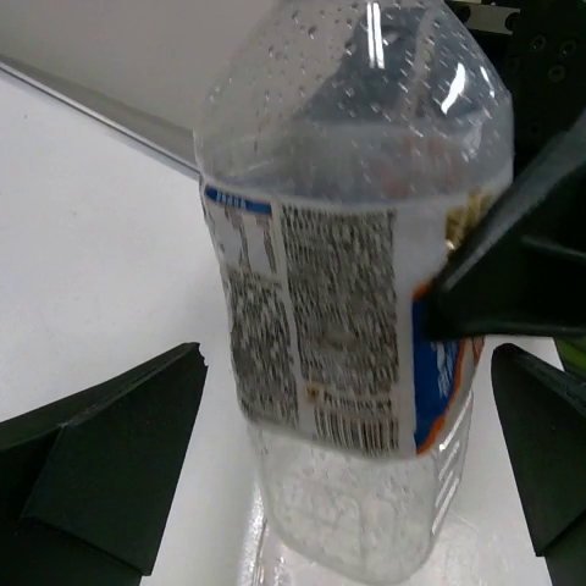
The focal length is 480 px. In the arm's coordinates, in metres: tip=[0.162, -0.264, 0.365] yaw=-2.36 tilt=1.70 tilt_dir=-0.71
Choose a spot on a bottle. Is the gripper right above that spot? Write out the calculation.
Bottle: at (354, 131)
Spot straight below the gripper: (346, 351)
Offset right in the image ≈ -0.036 m
Offset up in the image ≈ -0.012 m, after correcting for the viewing angle (in raw pixels, the point is above the landing spot)
Image right, in the arm's axes = (cos(yaw), sin(yaw)) = (cos(-2.36), sin(-2.36)) = (-0.710, -0.704)
Image up, in the arm's axes = (-sin(yaw), cos(yaw)) = (0.704, -0.710)
Move = offset right × image right + offset up × image up = -0.036 × (-0.710, -0.704) + (-0.012) × (0.704, -0.710) = (0.017, 0.034) m
Goal = tip + move = (0.162, -0.264) + (0.017, 0.034) = (0.179, -0.230) m
Length of the move = √(0.017² + 0.034²) = 0.038 m
Lined up (within 0.02 m)? 0.038 ≥ 0.02, so no
